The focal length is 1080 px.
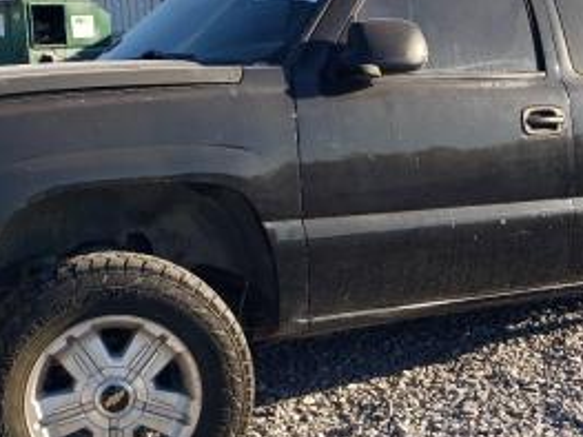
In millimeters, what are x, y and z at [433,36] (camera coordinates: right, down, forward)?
(534, -683, 4023)

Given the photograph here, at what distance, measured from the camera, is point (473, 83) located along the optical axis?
13.1ft

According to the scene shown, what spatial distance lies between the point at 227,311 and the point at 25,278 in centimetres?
64

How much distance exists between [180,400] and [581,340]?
2.23 meters

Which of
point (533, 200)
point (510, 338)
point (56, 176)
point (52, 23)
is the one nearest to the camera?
point (56, 176)

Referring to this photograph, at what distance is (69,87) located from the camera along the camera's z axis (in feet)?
10.9

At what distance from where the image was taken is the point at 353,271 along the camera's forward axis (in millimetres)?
3757

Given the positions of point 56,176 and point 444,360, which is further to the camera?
point 444,360

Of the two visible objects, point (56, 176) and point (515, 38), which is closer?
point (56, 176)

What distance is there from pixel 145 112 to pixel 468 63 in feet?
4.37

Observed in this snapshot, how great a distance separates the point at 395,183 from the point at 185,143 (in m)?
0.80

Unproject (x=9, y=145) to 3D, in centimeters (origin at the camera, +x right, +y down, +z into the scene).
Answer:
(-82, -21, 320)

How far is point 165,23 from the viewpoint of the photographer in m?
4.57

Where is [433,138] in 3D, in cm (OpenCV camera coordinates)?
(51, -29, 384)

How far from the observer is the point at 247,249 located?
12.2ft

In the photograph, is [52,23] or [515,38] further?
[52,23]

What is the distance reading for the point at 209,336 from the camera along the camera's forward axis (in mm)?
3314

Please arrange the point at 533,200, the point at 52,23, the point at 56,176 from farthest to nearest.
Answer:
1. the point at 52,23
2. the point at 533,200
3. the point at 56,176

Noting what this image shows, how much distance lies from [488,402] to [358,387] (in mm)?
574

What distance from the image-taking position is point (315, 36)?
377 centimetres

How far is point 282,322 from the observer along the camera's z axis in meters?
3.74

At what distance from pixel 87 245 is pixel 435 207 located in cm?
123

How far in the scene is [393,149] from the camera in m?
3.77
